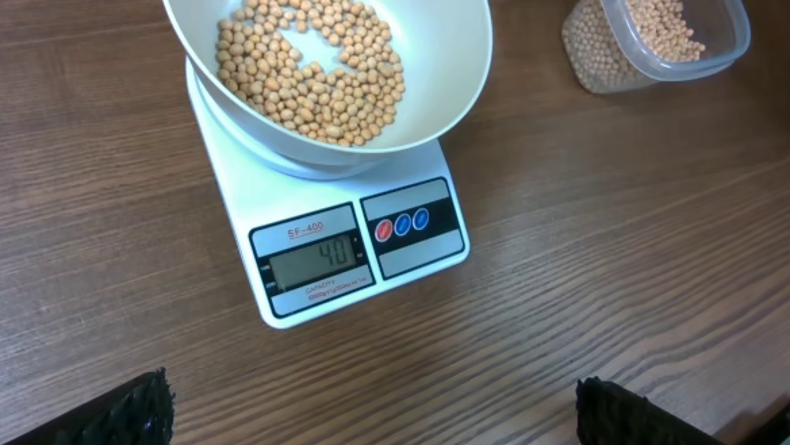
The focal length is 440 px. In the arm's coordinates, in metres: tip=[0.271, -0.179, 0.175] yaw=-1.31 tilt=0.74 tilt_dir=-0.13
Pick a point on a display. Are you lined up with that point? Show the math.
Display: at (310, 263)
Spot straight below the gripper: (280, 361)
Offset right in the image ≈ 0.013 m
Offset up in the image ≈ 0.059 m
Image right, in the arm's axes = (cos(yaw), sin(yaw)) = (cos(-1.31), sin(-1.31)) = (0.258, -0.966)
Image up, in the arm's axes = (-sin(yaw), cos(yaw)) = (0.966, 0.258)
Move = offset right × image right + offset up × image up = 0.013 × (0.258, -0.966) + 0.059 × (0.966, 0.258) = (0.060, 0.003) m
Goal = tip + move = (0.271, -0.179) + (0.060, 0.003) = (0.331, -0.176) m
Length of the move = √(0.060² + 0.003²) = 0.060 m
Lined up (within 0.02 m)? 0.060 ≥ 0.02, so no
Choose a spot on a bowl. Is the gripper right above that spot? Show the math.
Bowl: at (440, 27)
Spot straight below the gripper: (280, 361)
Offset right in the image ≈ 0.075 m
Offset up in the image ≈ 0.202 m
Image right, in the arm's axes = (cos(yaw), sin(yaw)) = (cos(-1.31), sin(-1.31)) = (0.258, -0.966)
Image up, in the arm's axes = (-sin(yaw), cos(yaw)) = (0.966, 0.258)
Move = offset right × image right + offset up × image up = 0.075 × (0.258, -0.966) + 0.202 × (0.966, 0.258) = (0.214, -0.020) m
Goal = tip + move = (0.271, -0.179) + (0.214, -0.020) = (0.485, -0.199) m
Length of the move = √(0.214² + (-0.020)²) = 0.215 m
Lined up (within 0.02 m)? 0.215 ≥ 0.02, so no
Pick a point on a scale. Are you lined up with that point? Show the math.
Scale: at (349, 230)
Spot straight below the gripper: (280, 361)
Offset right in the image ≈ 0.036 m
Offset up in the image ≈ 0.081 m
Image right, in the arm's axes = (cos(yaw), sin(yaw)) = (cos(-1.31), sin(-1.31)) = (0.258, -0.966)
Image up, in the arm's axes = (-sin(yaw), cos(yaw)) = (0.966, 0.258)
Move = offset right × image right + offset up × image up = 0.036 × (0.258, -0.966) + 0.081 × (0.966, 0.258) = (0.088, -0.014) m
Goal = tip + move = (0.271, -0.179) + (0.088, -0.014) = (0.359, -0.193) m
Length of the move = √(0.088² + (-0.014)²) = 0.089 m
Lined up (within 0.02 m)? 0.089 ≥ 0.02, so no
